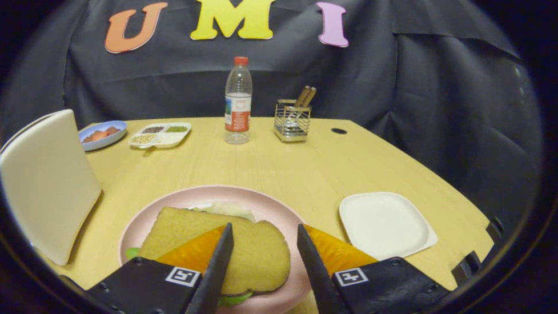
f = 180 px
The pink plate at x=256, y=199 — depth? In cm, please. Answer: Its depth is about 23.1 cm.
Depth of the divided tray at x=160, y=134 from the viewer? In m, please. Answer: 0.405 m, roughly.
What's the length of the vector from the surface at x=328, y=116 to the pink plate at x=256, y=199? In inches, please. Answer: Close to 29.8 in.
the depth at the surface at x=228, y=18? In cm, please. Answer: 53.1 cm or so.
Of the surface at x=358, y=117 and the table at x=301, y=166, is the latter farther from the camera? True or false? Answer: false
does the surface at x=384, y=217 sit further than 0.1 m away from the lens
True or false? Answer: true
